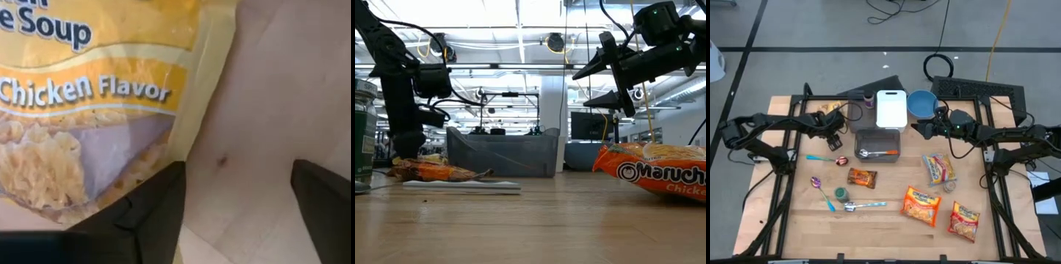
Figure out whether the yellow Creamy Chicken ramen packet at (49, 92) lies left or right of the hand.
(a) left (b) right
a

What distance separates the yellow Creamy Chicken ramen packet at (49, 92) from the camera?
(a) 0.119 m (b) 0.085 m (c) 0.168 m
b

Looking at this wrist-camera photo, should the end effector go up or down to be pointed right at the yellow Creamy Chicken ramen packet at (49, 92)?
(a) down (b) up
b

